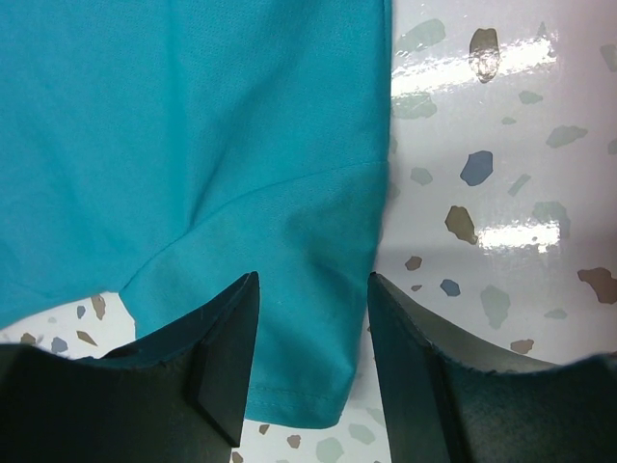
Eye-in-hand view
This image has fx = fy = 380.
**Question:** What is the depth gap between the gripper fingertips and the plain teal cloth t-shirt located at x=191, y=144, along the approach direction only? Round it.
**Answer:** Estimated 3 inches.

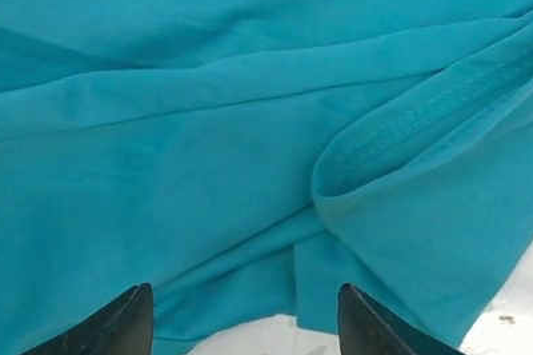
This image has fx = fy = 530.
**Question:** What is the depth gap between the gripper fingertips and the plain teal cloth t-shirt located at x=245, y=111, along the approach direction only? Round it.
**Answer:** Estimated 4 inches.

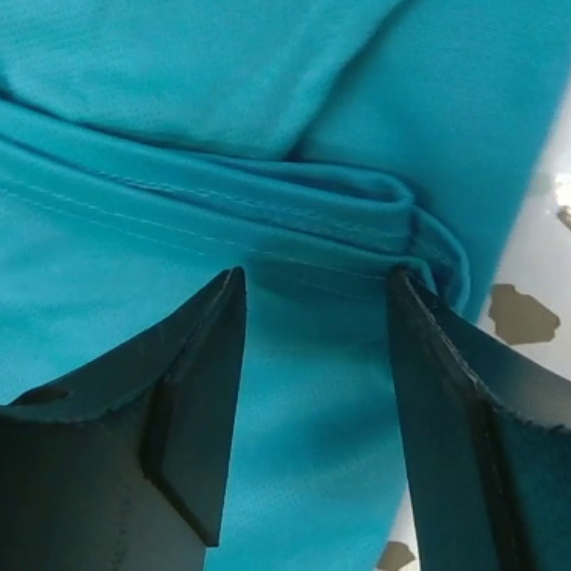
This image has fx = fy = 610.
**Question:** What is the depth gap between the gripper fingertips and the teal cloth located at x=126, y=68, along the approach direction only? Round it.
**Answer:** Estimated 1 inch.

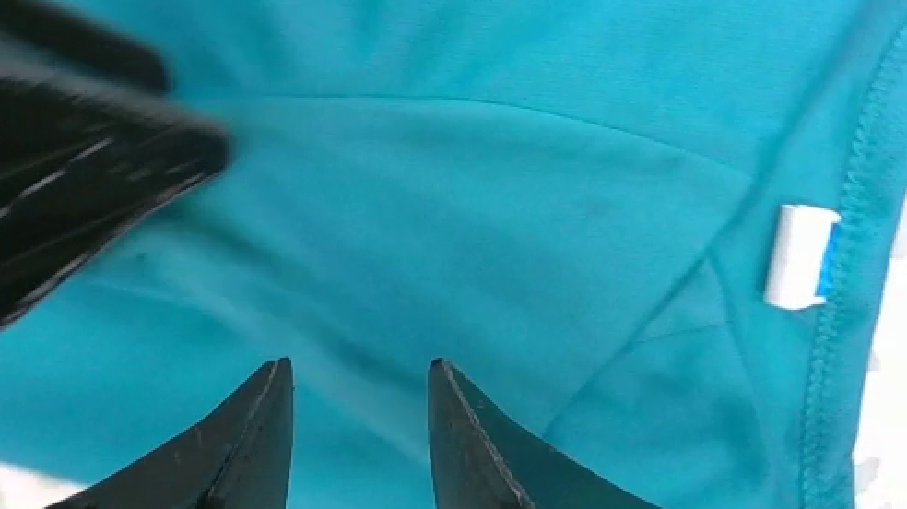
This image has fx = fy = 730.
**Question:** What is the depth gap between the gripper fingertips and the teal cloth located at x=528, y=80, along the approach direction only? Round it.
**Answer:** Estimated 3 inches.

